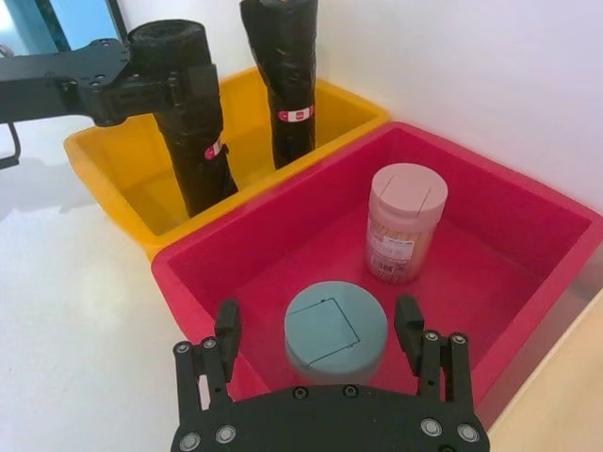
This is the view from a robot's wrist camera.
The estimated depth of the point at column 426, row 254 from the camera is 27.2 cm.
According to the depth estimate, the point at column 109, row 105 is 22.1 cm from the camera.
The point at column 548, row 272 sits 27.0 cm from the camera.
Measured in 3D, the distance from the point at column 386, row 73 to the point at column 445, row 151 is 9.1 cm.
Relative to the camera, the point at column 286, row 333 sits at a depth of 17.0 cm.
